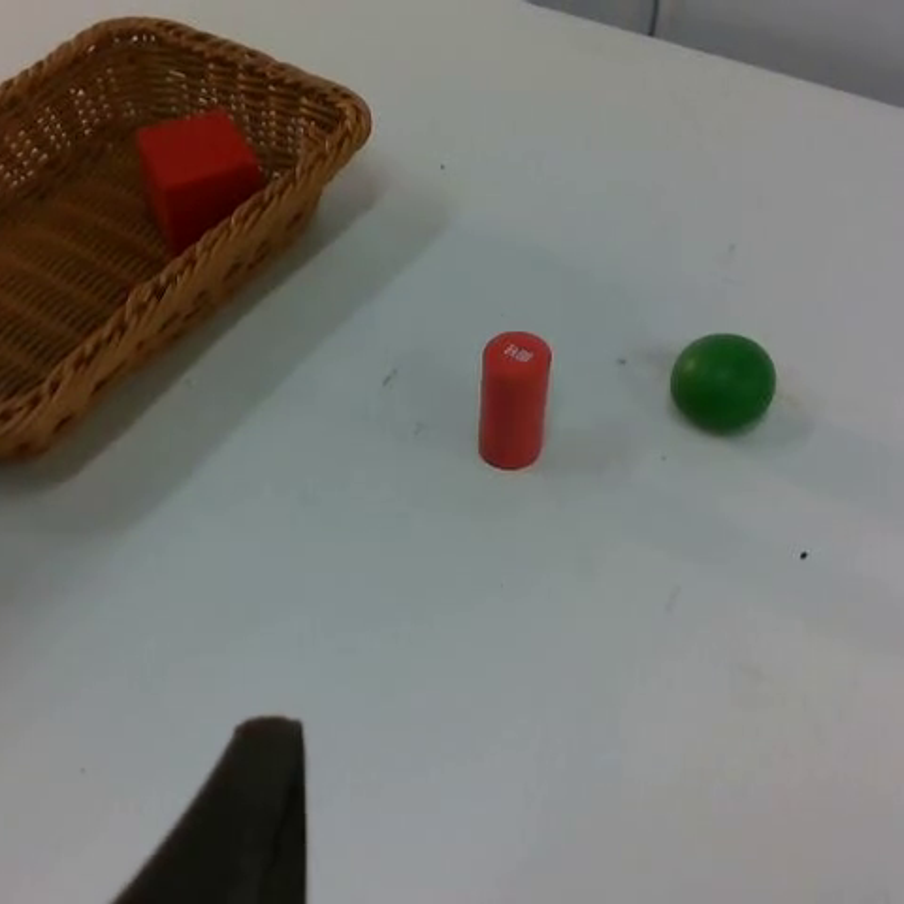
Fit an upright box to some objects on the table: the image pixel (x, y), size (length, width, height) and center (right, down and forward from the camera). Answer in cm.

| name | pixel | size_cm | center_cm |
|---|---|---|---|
| red cylinder | [515, 383] | [2.8, 2.5, 6.0] | [2.6, -1.9, 50.9] |
| green ball | [724, 383] | [4.1, 3.1, 3.9] | [11.9, -2.5, 53.3] |

